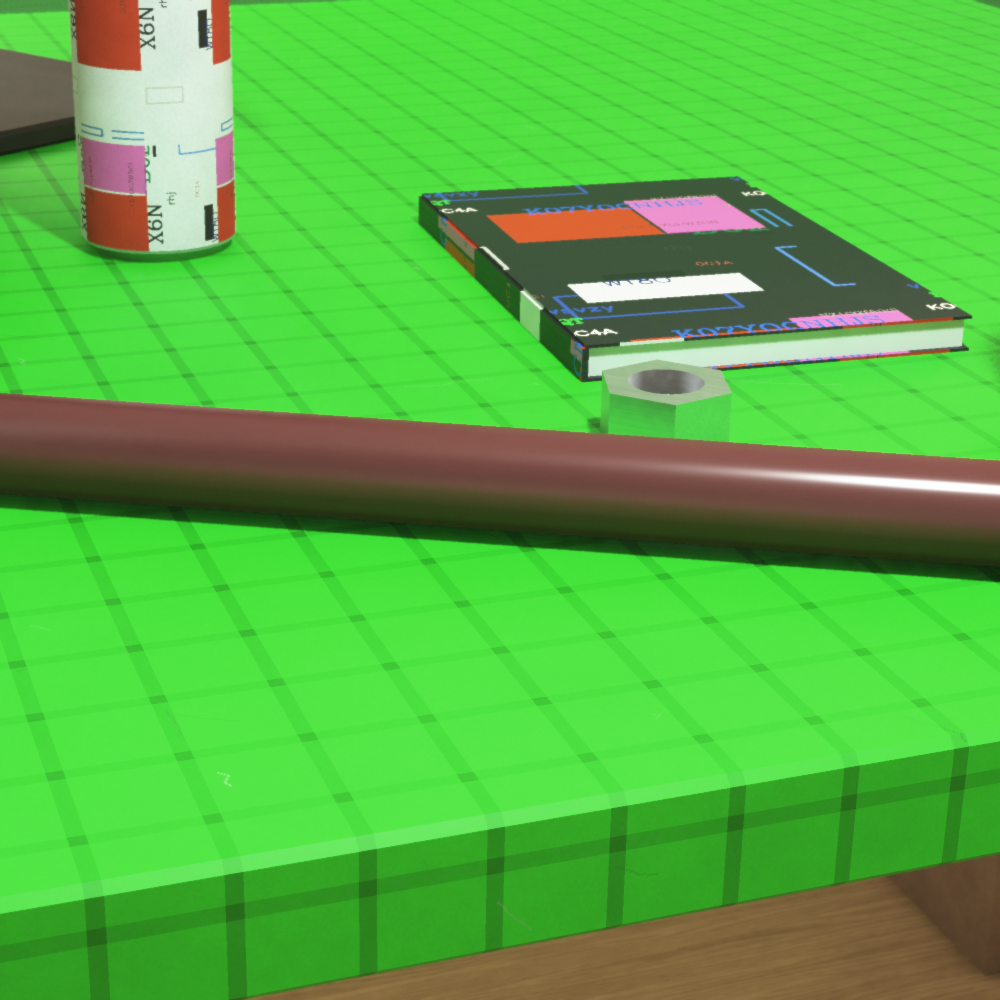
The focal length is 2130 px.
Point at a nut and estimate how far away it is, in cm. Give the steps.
Pixel: (666, 401)
Edge pixels: (601, 394), (730, 403)
Size in the image = √((730 − 601)² + (403 − 394)²) = 129 px
True size ≈ 3.4 cm
Distance = focal length × true size / size in the image = 2130 × 3.4 / 129 = 56.1 cm
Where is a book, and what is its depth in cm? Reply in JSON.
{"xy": [684, 277], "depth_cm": 67.7}
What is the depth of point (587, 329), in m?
0.62
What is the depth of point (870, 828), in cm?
42.0
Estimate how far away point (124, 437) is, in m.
0.51
